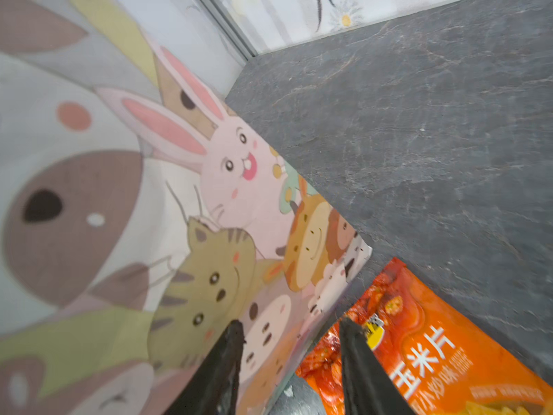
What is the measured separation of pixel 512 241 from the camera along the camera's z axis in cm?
17.8

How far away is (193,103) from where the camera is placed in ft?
0.276

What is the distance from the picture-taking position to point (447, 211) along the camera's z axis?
0.214m

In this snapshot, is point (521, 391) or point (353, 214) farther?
point (353, 214)

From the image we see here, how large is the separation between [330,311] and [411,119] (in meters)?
0.228

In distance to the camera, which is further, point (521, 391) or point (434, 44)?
point (434, 44)

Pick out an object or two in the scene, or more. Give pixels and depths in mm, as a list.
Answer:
- orange packet (433, 345): 167 mm

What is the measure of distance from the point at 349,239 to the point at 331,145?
175mm

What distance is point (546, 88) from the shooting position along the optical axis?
0.200 meters

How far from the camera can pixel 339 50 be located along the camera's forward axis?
41.1cm

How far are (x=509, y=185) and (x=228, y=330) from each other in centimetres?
24.9

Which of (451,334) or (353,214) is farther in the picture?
(353,214)

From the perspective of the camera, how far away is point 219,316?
102 mm

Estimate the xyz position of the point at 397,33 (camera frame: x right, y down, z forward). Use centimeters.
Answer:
(18.6, -25.0, 34.1)

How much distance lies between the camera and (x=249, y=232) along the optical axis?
109 mm

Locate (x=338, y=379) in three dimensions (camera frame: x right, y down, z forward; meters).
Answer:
(0.050, 0.130, 0.191)

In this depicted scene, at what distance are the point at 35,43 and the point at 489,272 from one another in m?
0.272

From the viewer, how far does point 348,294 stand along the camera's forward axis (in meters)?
0.242
